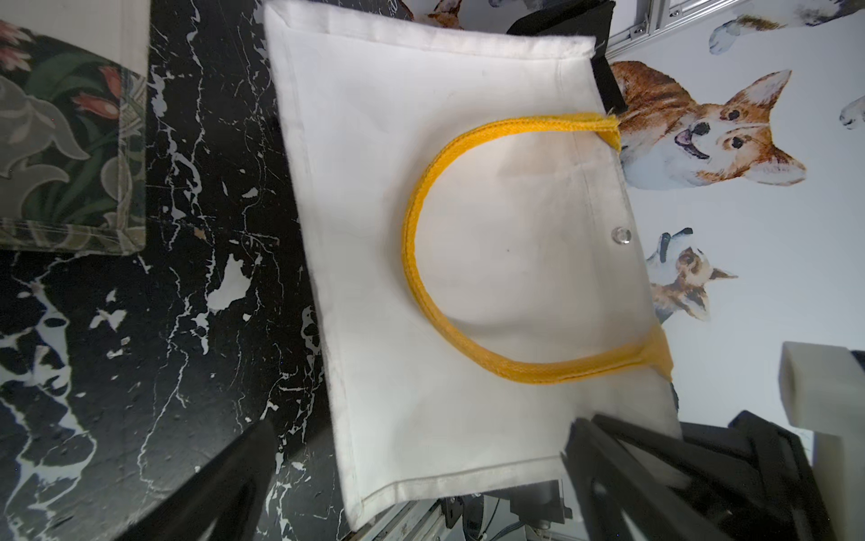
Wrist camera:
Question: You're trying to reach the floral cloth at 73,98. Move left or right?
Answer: Left.

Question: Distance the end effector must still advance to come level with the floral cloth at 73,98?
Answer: ~117mm.

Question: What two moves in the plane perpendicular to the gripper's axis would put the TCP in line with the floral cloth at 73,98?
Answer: 184mm to the left; 89mm up.

